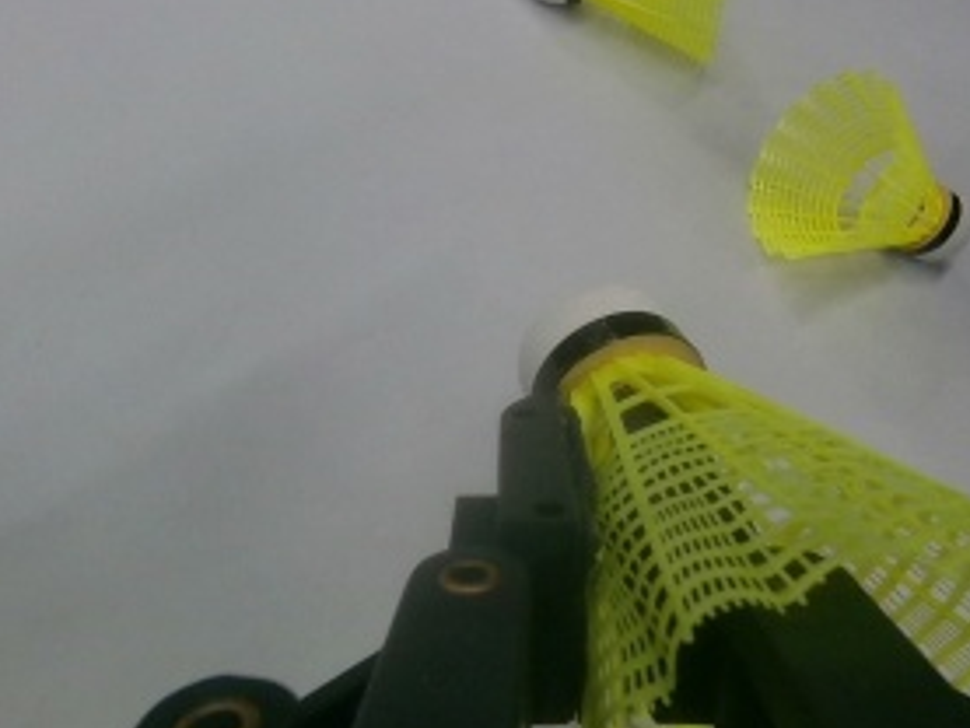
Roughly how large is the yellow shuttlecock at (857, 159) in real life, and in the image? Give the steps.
True size ≈ 5.8 cm
Opposite edges: (857, 75), (857, 250)
Size in the image = 250 - 75 = 175 px
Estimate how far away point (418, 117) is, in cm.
26.7
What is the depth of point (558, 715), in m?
0.083
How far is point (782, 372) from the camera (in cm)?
25.4
